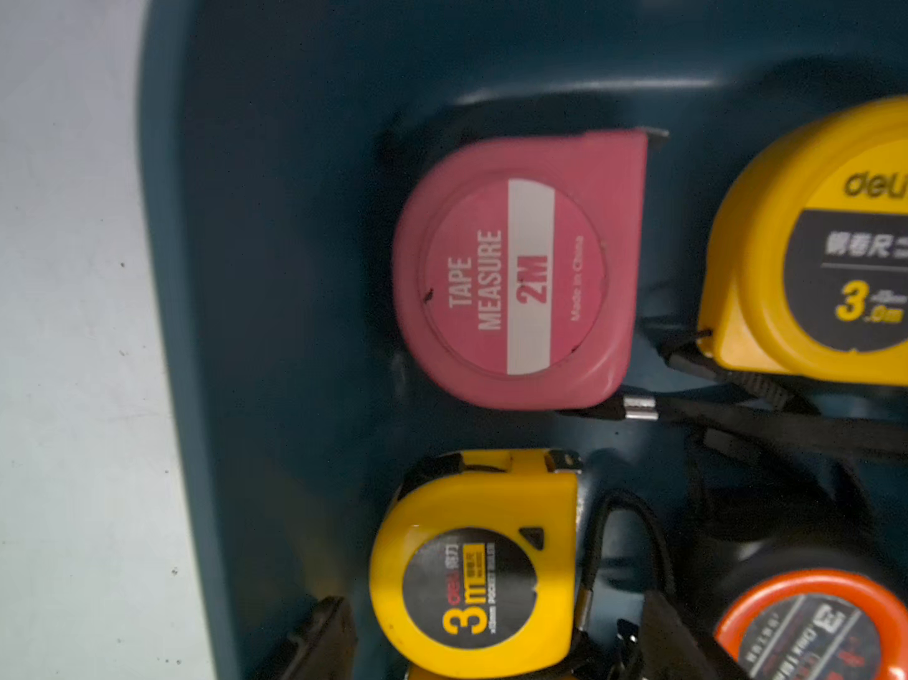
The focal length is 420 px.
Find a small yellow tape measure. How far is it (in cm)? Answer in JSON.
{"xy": [481, 582], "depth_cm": 10.1}
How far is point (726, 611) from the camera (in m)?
0.09
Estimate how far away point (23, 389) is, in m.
0.13
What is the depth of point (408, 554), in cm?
10.2
